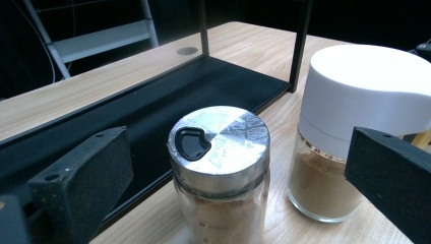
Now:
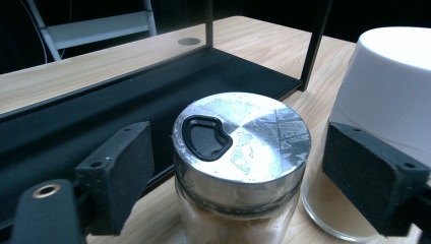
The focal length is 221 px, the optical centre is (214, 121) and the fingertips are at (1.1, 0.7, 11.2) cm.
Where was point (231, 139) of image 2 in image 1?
[210, 144]
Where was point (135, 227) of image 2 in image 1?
[145, 221]
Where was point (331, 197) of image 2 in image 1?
[308, 185]
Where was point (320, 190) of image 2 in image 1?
[298, 180]
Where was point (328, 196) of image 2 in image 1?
[305, 184]
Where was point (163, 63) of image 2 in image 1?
[164, 74]
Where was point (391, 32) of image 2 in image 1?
[340, 51]
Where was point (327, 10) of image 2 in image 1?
[306, 21]
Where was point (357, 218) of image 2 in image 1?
[331, 200]
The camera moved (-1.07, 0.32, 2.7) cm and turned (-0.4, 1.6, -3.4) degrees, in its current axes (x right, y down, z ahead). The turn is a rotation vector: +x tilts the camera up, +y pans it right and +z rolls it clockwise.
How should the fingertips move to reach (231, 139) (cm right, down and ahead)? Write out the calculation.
Same point in image 1: (210, 144)
Lens distortion: small
Without the rotation = (210, 144) rotated by (0.4, -1.6, 3.4) degrees = (203, 142)
Disparity in x = 203 - 231 = -28 px
Pixels from centre = 203 - 214 = -11 px
Depth = (focal length × move right - pixels from centre × move ahead) / disparity = (221 × (-1.07) - (-11) × 2.7) / (-28) = (-236.47 - (-29.7)) / (-28) = -206.77 / (-28) = 7.4 cm
Right of the camera = (x - centre x) × depth / focal length = (231 - 214) × 7.4 / 221 = 0.6 cm
Down from the camera = (y - centre y) × depth / focal length = (139 - 121) × 7.4 / 221 = 0.6 cm
Offset = (right, down, depth) - fingertips = (0.6, 0.6, 7.4) - (1.1, 0.7, 11.2) = (-0.5, -0.1, -3.8) cm
Between the fingers? maybe
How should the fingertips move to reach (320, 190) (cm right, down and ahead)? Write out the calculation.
Same point in image 1: (298, 180)
Lens distortion: small
Without the rotation = (298, 180) rotated by (0.4, -1.6, 3.4) degrees = (287, 182)
Disparity in x = 287 - 320 = -33 px
Pixels from centre = 287 - 214 = 73 px
Depth = (focal length × move right - pixels from centre × move ahead) / disparity = (221 × (-1.07) - 73 × 2.7) / (-33) = (-236.47 - 197.1) / (-33) = -433.57 / (-33) = 13.1 cm
Right of the camera = (x - centre x) × depth / focal length = (320 - 214) × 13.1 / 221 = 6.3 cm
Down from the camera = (y - centre y) × depth / focal length = (190 - 121) × 13.1 / 221 = 4.1 cm
Offset = (right, down, depth) - fingertips = (6.3, 4.1, 13.1) - (1.1, 0.7, 11.2) = (5.2, 3.4, 1.9) cm
Between the fingers? no
